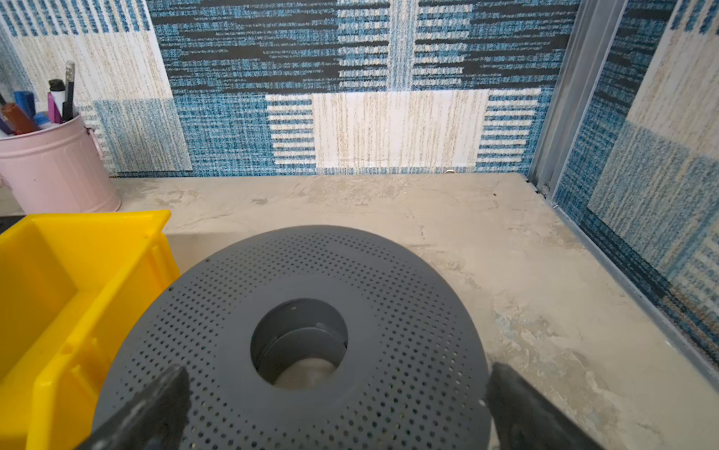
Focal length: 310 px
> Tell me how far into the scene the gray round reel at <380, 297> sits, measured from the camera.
8.1 in.
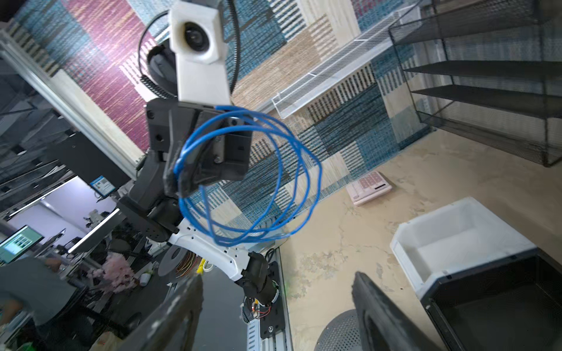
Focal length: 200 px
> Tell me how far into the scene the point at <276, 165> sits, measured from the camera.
30.6 in.
